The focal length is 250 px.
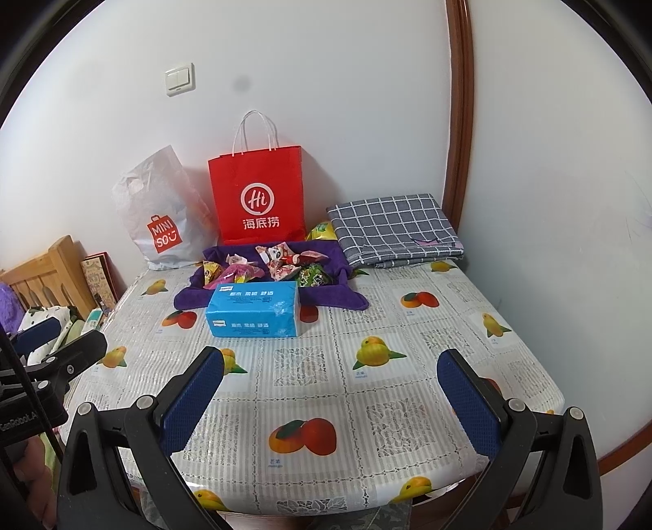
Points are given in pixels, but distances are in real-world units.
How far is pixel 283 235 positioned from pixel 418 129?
501mm

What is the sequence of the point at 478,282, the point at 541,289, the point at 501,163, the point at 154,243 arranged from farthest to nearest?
1. the point at 478,282
2. the point at 154,243
3. the point at 501,163
4. the point at 541,289

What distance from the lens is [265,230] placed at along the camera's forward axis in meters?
0.629

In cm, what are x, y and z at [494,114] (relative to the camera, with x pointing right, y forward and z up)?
(43.2, 45.5, 42.9)

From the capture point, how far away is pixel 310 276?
49.8 centimetres

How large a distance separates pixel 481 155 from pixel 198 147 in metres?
0.799

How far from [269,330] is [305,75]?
2.045 feet

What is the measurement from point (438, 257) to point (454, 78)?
55.6 centimetres

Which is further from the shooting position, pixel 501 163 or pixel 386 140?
pixel 386 140

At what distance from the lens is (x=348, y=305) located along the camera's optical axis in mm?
471

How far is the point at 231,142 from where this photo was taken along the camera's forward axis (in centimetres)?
57.6

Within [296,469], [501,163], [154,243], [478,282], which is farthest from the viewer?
[478,282]

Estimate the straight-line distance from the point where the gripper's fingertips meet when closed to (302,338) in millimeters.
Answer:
293

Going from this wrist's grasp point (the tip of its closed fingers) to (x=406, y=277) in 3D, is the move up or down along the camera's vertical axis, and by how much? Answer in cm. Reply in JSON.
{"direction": "up", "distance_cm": 3.6}

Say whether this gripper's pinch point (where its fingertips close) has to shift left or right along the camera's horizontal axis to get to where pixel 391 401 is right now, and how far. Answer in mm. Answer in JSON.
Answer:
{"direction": "right", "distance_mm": 80}

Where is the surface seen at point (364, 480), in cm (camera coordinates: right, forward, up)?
(3.7, 21.5, -22.9)

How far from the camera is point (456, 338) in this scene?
15.38 inches

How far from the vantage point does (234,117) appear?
0.537m

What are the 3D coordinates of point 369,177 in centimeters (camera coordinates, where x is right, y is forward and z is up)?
(11.1, 69.1, 29.3)

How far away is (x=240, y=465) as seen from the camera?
0.731 feet

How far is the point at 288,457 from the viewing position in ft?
0.785

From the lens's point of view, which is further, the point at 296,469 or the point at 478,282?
the point at 478,282

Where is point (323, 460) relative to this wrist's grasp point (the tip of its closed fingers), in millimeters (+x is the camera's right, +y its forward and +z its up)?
(-11, 108, -178)

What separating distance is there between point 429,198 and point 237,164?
1.849ft

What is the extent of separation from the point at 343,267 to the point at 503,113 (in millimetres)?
582

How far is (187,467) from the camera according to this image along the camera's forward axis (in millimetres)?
206
